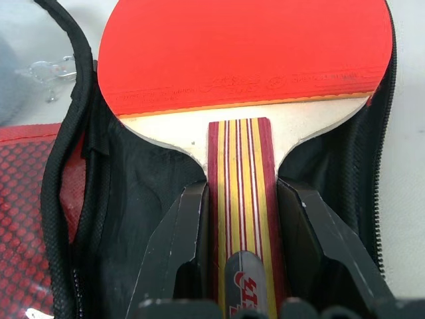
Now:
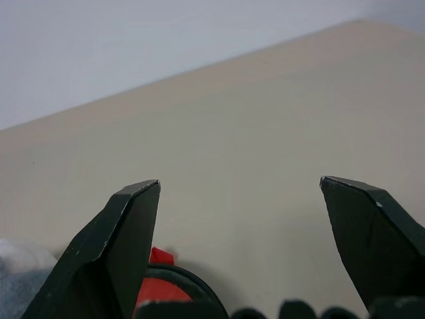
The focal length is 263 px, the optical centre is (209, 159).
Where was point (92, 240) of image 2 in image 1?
on the gripper
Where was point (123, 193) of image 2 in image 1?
on the gripper
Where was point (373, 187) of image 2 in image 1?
on the gripper
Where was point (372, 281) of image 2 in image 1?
on the gripper
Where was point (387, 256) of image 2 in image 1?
on the gripper
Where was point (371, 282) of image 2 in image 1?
on the gripper
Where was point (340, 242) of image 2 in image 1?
on the gripper
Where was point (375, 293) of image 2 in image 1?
on the gripper
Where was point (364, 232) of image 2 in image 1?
on the gripper
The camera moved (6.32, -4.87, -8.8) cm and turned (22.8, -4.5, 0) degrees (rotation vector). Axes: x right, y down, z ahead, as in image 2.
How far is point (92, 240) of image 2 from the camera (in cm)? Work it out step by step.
Same point in image 1: it moves with the camera, so can't triangulate
Depth ≈ 6.1 cm
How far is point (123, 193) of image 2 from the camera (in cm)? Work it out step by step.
Same point in image 1: it moves with the camera, so can't triangulate
Depth ≈ 7.9 cm
